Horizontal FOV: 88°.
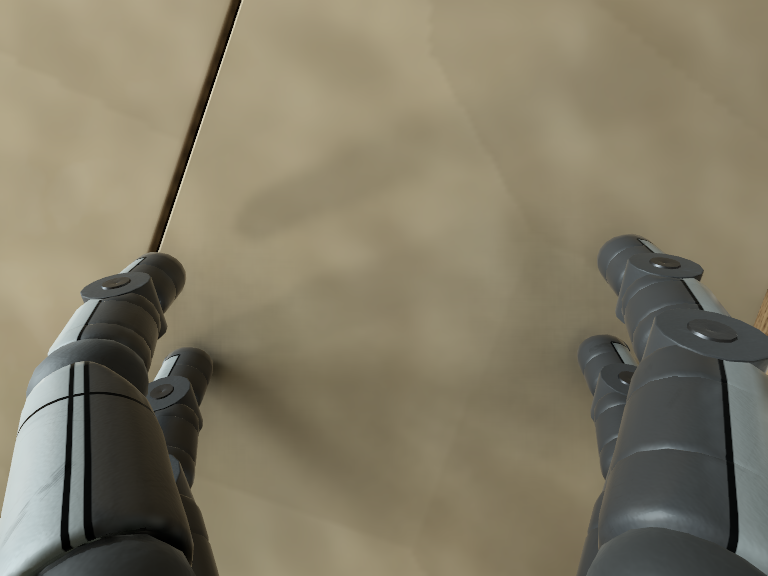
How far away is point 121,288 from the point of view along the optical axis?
0.101 metres

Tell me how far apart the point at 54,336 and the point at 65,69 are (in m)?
0.103

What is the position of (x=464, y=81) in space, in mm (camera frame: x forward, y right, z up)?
(148, 30, 77)

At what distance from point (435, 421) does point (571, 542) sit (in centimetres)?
7.2

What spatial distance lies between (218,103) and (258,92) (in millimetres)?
15

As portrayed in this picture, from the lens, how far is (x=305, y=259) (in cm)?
15.0

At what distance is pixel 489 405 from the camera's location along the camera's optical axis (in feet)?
0.500

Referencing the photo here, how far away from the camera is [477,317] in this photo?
15.1 centimetres

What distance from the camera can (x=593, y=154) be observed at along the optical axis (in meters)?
0.149

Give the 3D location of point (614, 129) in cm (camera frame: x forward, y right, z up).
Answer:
(14.9, 8.7, 6.0)

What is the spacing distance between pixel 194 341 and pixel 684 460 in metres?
0.150

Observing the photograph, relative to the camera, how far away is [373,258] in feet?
0.493

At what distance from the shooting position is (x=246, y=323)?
0.151 m

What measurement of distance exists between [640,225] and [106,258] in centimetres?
20.5

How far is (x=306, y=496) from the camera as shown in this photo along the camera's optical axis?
15.3 centimetres

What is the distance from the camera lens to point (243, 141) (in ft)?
0.487

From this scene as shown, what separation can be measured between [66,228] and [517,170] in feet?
0.572

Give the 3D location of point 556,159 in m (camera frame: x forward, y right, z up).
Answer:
(0.149, 0.065, 0.048)
